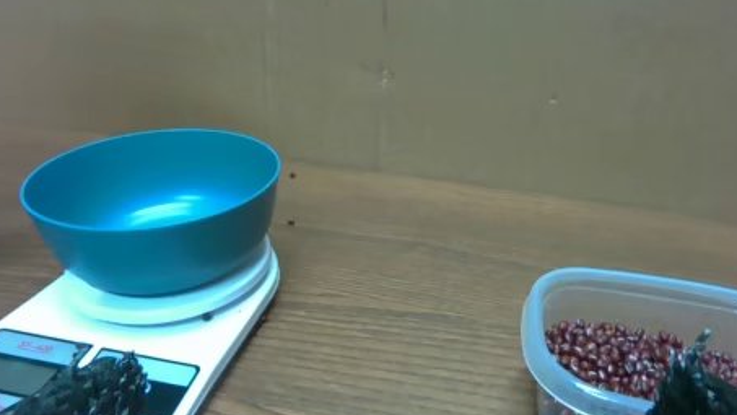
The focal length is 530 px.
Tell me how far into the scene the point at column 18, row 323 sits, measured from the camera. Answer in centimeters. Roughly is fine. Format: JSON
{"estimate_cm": 36}
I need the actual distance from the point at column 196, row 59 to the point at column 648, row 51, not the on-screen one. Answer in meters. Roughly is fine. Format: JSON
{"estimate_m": 0.52}
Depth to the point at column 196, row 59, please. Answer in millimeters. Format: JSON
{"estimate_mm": 660}
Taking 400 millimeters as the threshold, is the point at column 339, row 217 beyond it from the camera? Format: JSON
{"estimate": true}
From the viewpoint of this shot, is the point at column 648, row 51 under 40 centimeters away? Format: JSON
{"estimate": false}
